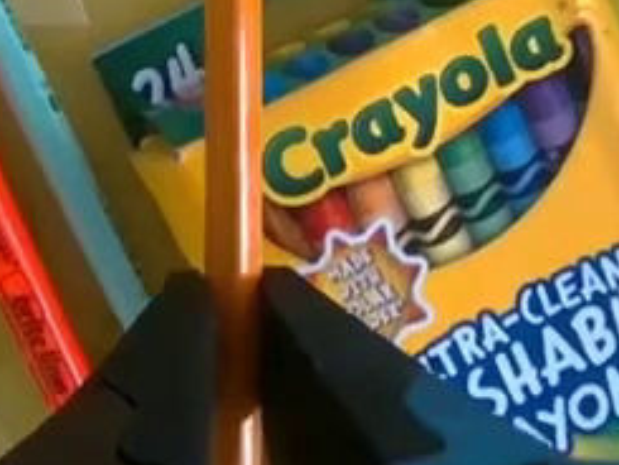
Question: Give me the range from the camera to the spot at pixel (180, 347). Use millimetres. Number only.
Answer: 81

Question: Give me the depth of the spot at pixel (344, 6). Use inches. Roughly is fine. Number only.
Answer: 6

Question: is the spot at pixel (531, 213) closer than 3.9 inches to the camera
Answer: No

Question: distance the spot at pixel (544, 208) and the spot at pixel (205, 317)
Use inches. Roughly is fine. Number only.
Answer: 3

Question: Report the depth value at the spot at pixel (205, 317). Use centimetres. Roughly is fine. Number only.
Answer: 9

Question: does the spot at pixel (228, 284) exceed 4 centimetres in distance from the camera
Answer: Yes

